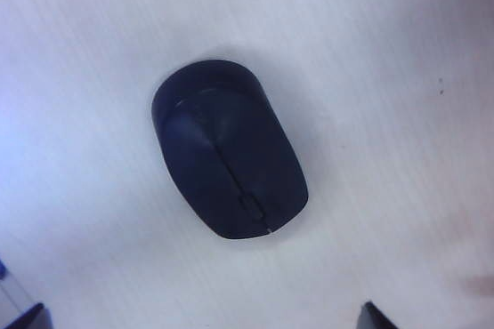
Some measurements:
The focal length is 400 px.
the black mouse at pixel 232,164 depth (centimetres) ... 19.6
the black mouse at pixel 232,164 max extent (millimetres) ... 97
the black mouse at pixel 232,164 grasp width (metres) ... 0.060
